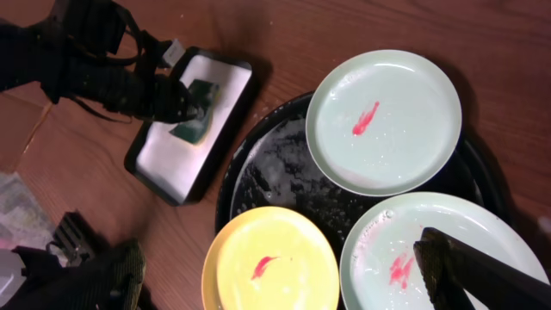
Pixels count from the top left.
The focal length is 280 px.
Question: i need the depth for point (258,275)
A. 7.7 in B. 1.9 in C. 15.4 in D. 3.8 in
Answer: C

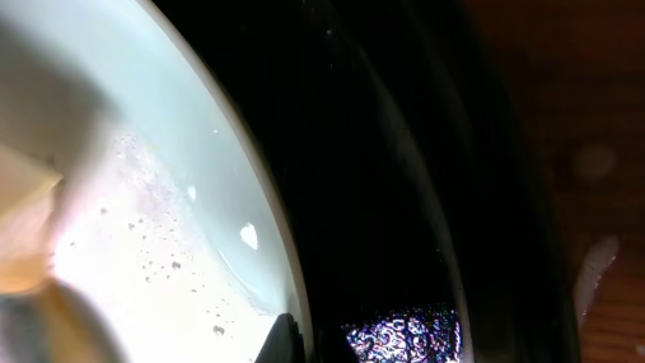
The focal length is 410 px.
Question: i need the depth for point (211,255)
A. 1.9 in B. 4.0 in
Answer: B

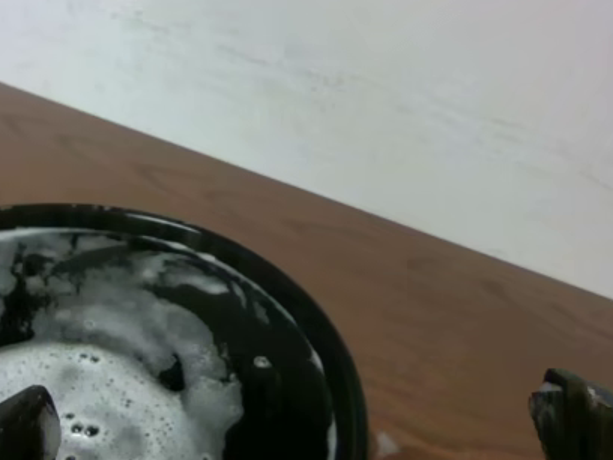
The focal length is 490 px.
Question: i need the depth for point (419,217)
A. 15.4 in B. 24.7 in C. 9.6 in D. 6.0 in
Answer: B

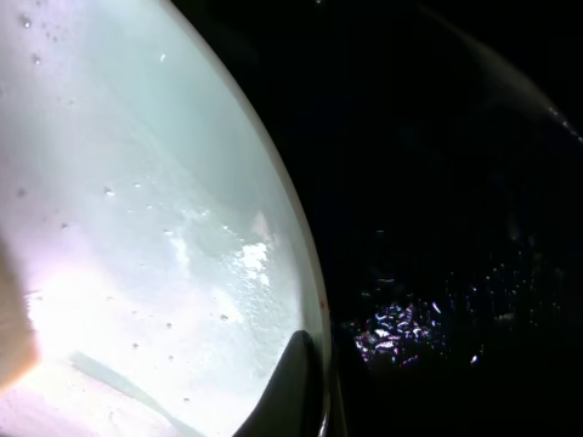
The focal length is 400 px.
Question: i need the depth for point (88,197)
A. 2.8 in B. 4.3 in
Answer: B

